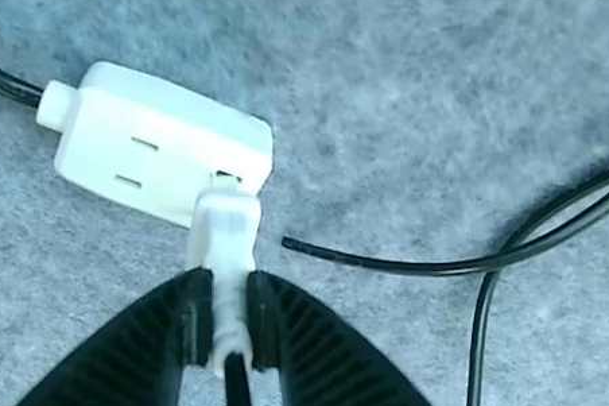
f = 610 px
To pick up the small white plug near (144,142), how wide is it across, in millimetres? 32 mm
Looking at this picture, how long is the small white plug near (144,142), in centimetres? 5.5 cm
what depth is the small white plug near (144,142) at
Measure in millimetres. 140 mm
